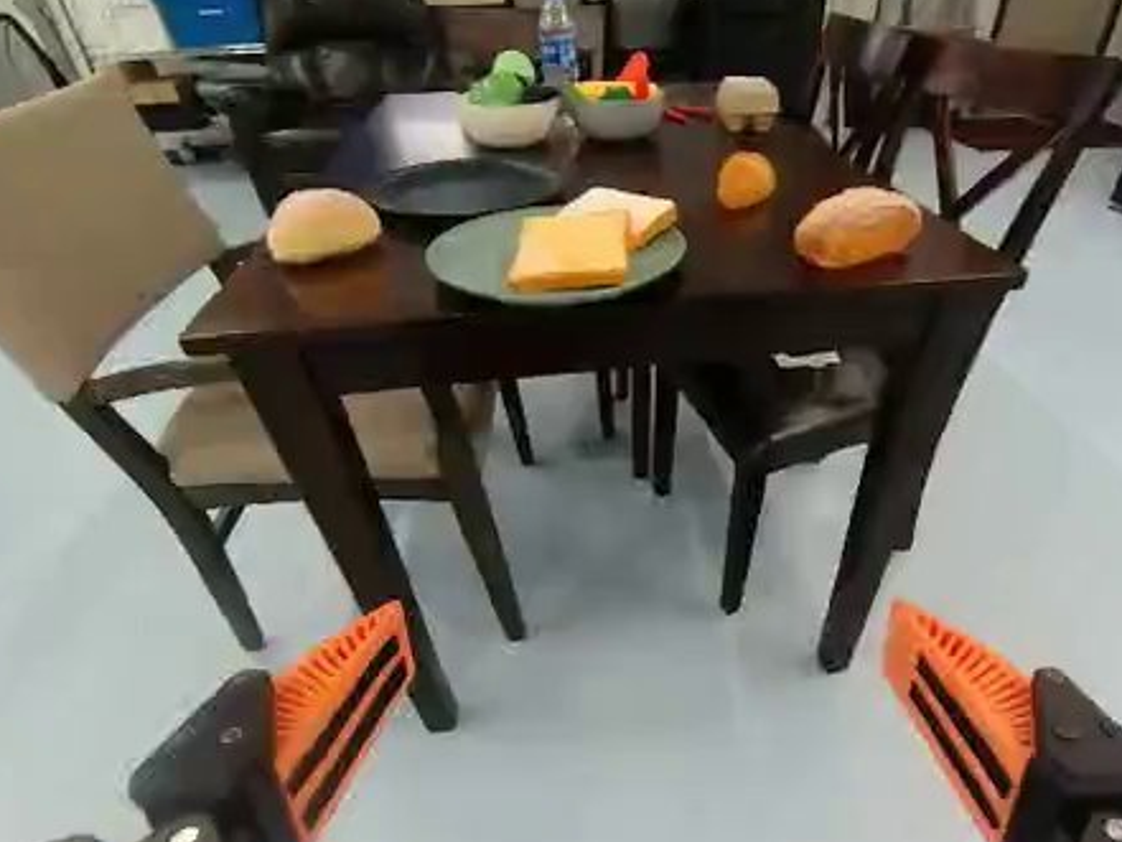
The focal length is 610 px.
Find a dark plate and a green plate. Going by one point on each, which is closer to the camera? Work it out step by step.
Dark plate: pixel (451, 186), depth ~ 81.0 cm
Green plate: pixel (474, 255), depth ~ 61.7 cm
Comparison: 61.7 < 81.0
Closer to the camera: green plate
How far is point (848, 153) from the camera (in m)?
1.21
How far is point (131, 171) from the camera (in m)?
0.89
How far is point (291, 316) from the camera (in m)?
0.54
